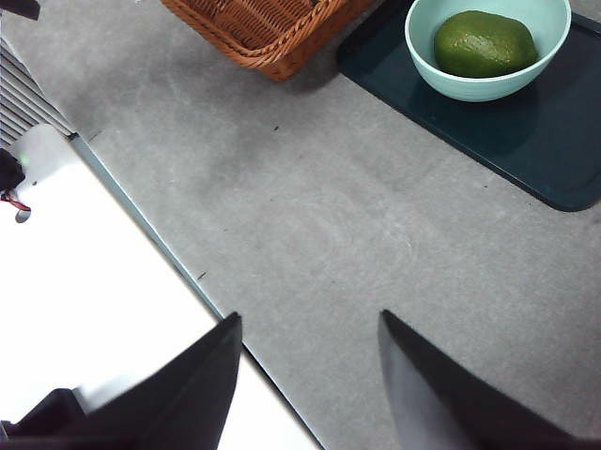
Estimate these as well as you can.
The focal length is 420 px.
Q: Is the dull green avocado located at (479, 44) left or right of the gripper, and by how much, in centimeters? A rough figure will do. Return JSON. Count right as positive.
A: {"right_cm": 13}
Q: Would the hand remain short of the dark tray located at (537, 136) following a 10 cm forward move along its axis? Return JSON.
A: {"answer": true}
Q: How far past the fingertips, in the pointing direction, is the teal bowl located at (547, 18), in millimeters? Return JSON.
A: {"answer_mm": 258}
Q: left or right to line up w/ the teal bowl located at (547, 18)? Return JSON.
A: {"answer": "right"}
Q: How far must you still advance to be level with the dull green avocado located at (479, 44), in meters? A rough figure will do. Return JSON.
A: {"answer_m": 0.25}
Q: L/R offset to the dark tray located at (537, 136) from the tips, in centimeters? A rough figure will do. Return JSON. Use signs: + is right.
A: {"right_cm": 18}
